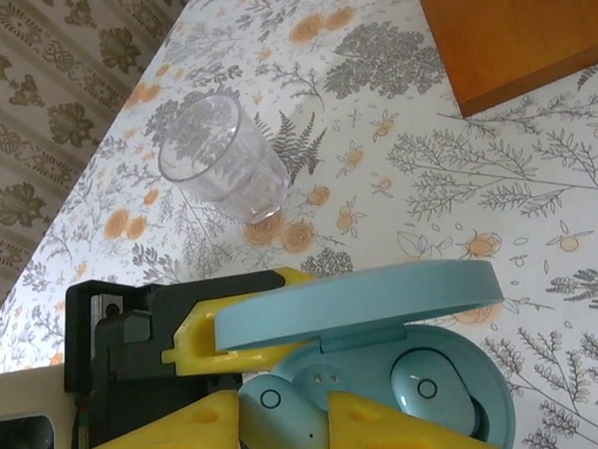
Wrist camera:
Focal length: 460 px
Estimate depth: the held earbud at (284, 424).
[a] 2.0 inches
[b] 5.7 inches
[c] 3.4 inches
c
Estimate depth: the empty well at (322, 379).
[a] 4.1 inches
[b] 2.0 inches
a
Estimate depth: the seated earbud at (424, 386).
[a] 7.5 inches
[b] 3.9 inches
b
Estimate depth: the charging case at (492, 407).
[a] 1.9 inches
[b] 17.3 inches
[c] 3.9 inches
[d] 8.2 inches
c
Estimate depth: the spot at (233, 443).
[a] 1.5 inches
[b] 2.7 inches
b
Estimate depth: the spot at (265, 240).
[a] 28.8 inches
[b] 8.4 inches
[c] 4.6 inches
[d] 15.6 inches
d
